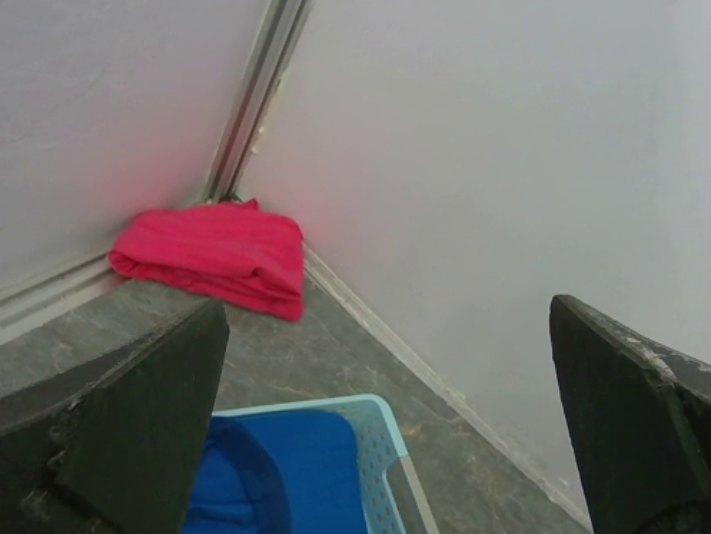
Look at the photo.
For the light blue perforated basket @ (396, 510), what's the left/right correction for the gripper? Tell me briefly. Probably 4 mm to the right.
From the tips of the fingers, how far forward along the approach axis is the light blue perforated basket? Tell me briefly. About 50 mm along the axis.
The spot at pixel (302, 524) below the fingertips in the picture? Yes.
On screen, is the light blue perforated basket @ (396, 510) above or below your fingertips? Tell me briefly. In the camera image, the light blue perforated basket @ (396, 510) is below the fingertips.
